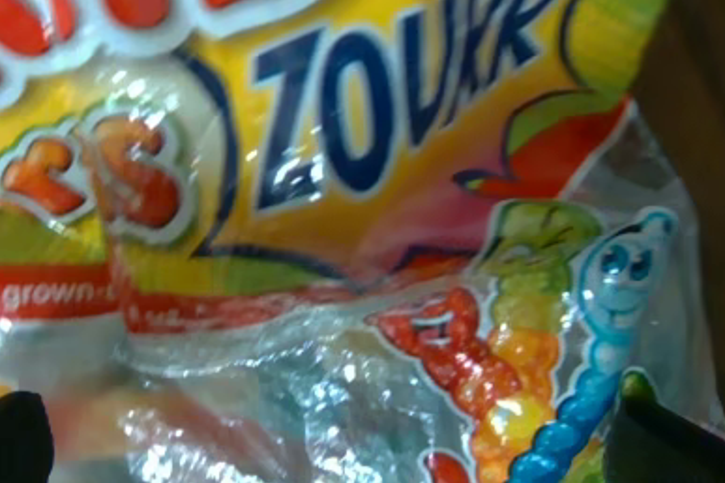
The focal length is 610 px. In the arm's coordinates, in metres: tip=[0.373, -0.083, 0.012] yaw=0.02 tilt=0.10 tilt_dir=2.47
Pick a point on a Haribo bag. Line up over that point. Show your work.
Haribo bag: at (253, 197)
Where the gripper would land: (317, 430)
Offset right in the image ≈ -0.007 m
Offset up in the image ≈ 0.040 m
Image right, in the arm's axes = (cos(yaw), sin(yaw)) = (cos(0.02), sin(0.02)) = (1.000, 0.020)
Image up, in the arm's axes = (-sin(yaw), cos(yaw)) = (-0.020, 1.000)
Move = offset right × image right + offset up × image up = -0.007 × (1.000, 0.020) + 0.040 × (-0.020, 1.000) = (-0.008, 0.040) m
Goal = tip + move = (0.373, -0.083) + (-0.008, 0.040) = (0.365, -0.043) m
Distance to move = √((-0.008)² + 0.040²) = 0.041 m
Lined up before moving (within 0.02 m)? 0.041 ≥ 0.02, so no
